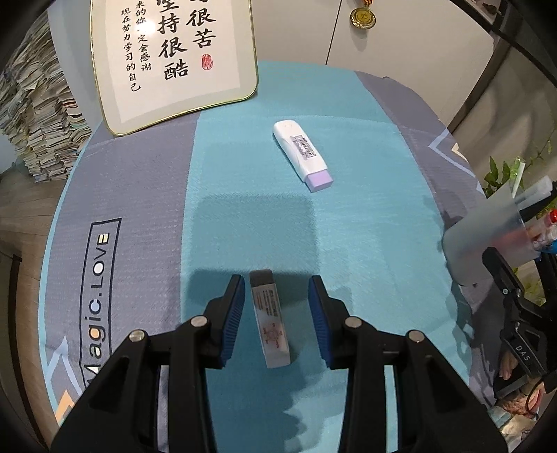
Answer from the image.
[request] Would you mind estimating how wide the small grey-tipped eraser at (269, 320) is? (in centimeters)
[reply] 1.5cm.
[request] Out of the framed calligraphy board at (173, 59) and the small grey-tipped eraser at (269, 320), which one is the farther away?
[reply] The framed calligraphy board.
